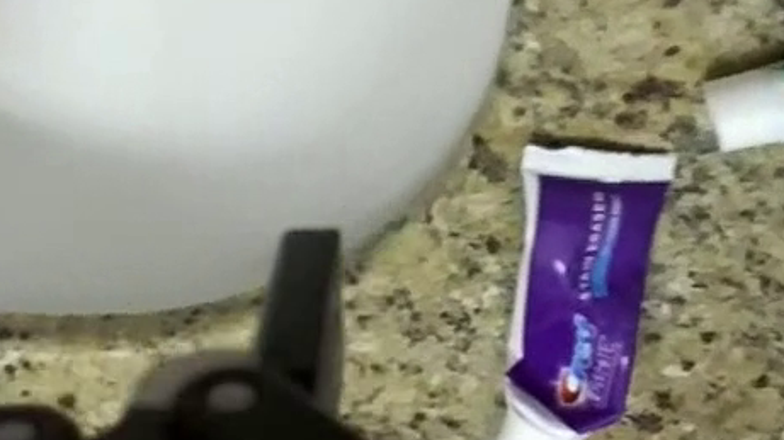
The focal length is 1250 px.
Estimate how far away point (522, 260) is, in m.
0.42
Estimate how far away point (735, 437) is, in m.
0.49
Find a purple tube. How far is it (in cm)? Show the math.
Pixel: (594, 191)
Edge pixels: (516, 312), (638, 326)
Size in the image = sqrt((638 - 516)^2 + (326 - 312)^2) = 123 px
Physical size ≈ 4.2 cm
Depth = focal length * physical size / size in the image = 1250 * 4.2 / 123 = 42.7 cm
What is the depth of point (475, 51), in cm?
40.5
